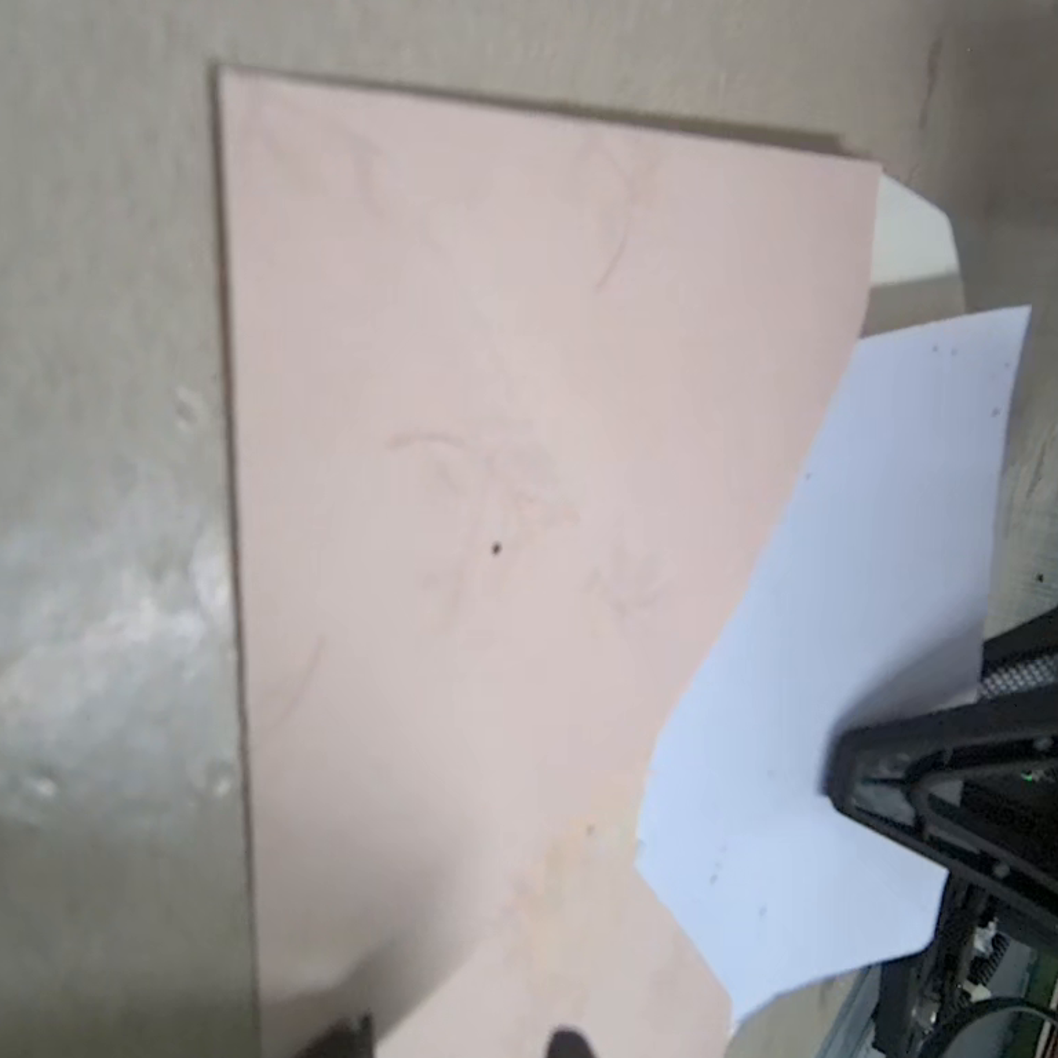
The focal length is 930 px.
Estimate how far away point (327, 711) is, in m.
0.083
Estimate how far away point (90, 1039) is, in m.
0.072
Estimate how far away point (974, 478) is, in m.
0.156
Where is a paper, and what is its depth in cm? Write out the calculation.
Position in the image: (792, 896)
Opposite edges: (765, 1004), (878, 337)
Span in pixels = √((878 − 765)² + (1004 − 337)²) = 677 px
True span ≈ 12.5 cm
Depth = focal length × true span / span in pixels = 930 × 12.5 / 677 = 17.2 cm
